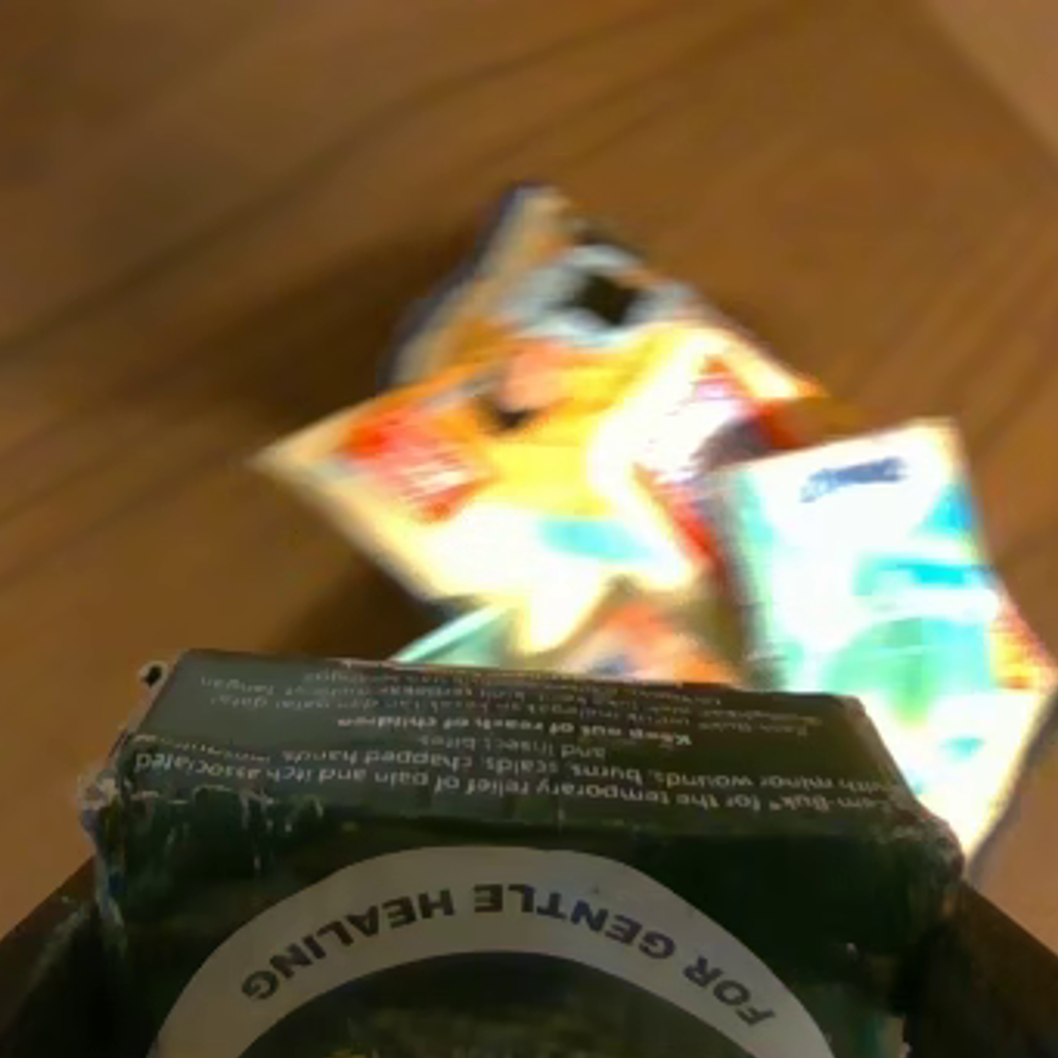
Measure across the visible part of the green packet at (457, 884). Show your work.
True span ≈ 6.1 cm
Edges: (97, 884), (954, 884)
Span in the image = 954 − 97 = 857 px
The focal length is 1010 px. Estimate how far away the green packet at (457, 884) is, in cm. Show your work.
Distance from the camera = focal length × true span ÷ span in the image = 1010 × 6.1 ÷ 857 = 7.2 cm
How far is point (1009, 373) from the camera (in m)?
0.324
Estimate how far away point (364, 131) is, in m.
0.299
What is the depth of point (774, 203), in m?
0.320
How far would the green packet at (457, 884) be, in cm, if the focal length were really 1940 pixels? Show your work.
Distance from the camera = focal length × true span ÷ span in the image = 1940 × 6.1 ÷ 857 = 13.8 cm
